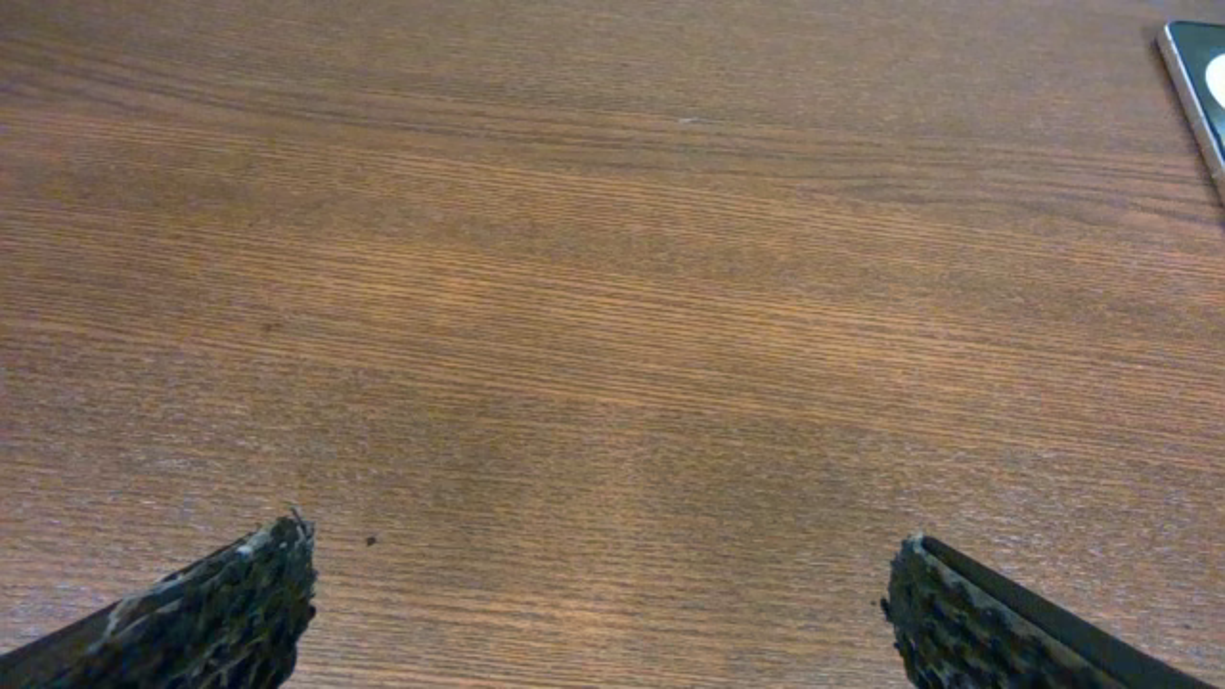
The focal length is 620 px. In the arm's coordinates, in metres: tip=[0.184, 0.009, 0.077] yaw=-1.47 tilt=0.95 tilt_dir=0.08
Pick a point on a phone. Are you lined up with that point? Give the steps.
Phone: at (1189, 41)
Where the gripper would land if it went straight down: (597, 616)
Error right in the picture ~ 0.280 m
Error up in the picture ~ 0.256 m
Picture right, in the arm's axes = (cos(yaw), sin(yaw)) = (cos(-1.47), sin(-1.47)) = (0.101, -0.995)
Picture up, in the arm's axes = (-sin(yaw), cos(yaw)) = (0.995, 0.101)
Move = error right * picture right + error up * picture up = 0.280 * (0.101, -0.995) + 0.256 * (0.995, 0.101) = (0.283, -0.253) m
Goal = tip + move = (0.184, 0.009) + (0.283, -0.253) = (0.467, -0.244) m
Distance to move = sqrt(0.283**2 + (-0.253)**2) = 0.380 m
Lined up (within 0.02 m)? 0.380 >= 0.02, so no
